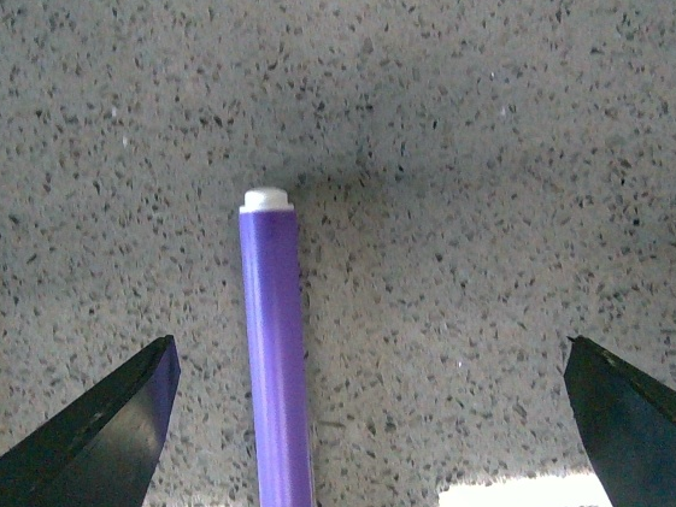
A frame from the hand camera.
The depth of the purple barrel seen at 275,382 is 13.3 centimetres.
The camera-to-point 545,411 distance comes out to 14.5 centimetres.
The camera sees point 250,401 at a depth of 14.6 centimetres.
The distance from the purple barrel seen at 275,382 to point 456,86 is 9.9 centimetres.
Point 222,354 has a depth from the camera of 14.5 centimetres.
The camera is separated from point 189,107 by 14.0 centimetres.
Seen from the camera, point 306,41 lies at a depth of 13.8 centimetres.
